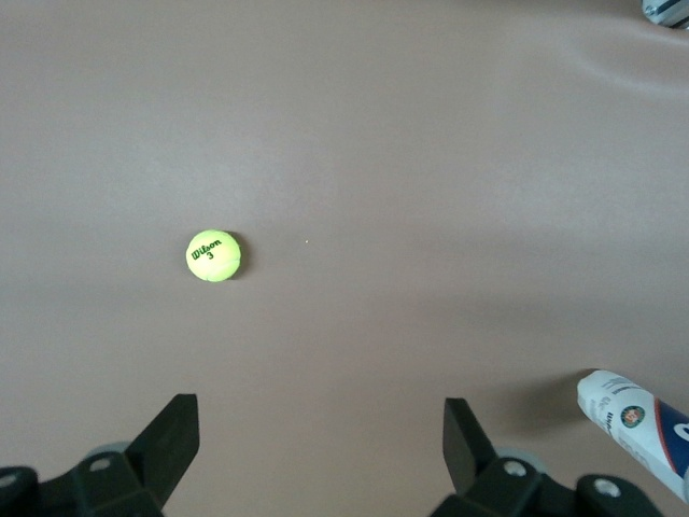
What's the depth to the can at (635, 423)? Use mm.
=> ~470 millimetres.
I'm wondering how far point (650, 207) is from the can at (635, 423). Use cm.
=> ~28.8 centimetres.
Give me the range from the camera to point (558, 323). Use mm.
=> ~586 millimetres.
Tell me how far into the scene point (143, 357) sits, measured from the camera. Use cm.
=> ~60.7 centimetres.
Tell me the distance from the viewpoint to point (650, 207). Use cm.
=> ~56.3 centimetres.
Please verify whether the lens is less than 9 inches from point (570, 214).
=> No.
